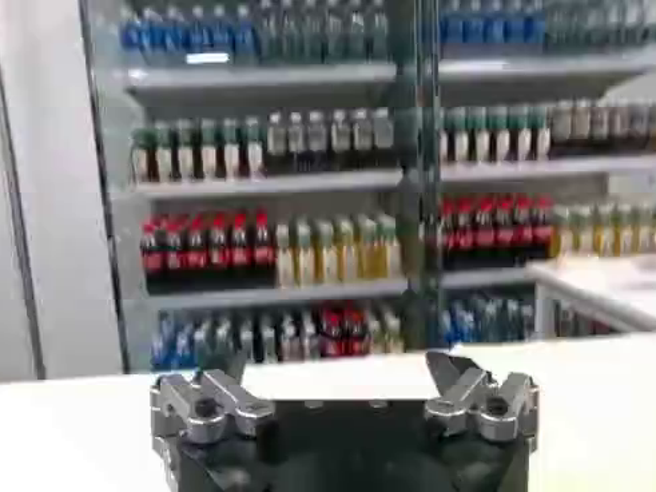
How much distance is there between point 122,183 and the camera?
1.349 meters

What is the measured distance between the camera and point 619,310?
95.8cm

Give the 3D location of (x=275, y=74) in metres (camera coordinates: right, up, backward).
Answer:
(-0.163, 0.535, -1.375)

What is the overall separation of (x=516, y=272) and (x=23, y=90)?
2.117m

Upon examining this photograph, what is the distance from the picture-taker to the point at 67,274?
6.369 ft

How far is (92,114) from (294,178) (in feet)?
2.014

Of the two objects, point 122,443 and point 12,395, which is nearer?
point 122,443

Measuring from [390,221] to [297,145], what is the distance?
1.308 ft

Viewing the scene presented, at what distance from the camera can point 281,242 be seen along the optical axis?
144.1 cm

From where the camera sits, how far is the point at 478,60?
1520 mm

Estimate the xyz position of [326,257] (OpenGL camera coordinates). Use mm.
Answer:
(-5, -38, -1456)

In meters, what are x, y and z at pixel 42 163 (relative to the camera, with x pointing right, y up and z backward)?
(-1.258, 0.361, -1.885)

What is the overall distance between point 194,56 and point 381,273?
36.51 inches

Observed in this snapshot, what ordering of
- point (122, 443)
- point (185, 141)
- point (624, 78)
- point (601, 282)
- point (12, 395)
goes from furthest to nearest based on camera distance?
point (624, 78) > point (185, 141) > point (601, 282) > point (12, 395) > point (122, 443)

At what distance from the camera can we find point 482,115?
150.8 cm

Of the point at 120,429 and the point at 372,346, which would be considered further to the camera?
the point at 372,346

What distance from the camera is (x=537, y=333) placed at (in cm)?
136.8

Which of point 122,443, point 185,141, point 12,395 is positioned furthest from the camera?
point 185,141

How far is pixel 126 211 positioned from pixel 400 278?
916 mm

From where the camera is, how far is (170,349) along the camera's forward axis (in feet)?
4.674

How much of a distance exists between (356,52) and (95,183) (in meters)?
1.263

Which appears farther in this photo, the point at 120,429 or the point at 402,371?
the point at 402,371

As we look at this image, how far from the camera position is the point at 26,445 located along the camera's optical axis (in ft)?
1.645
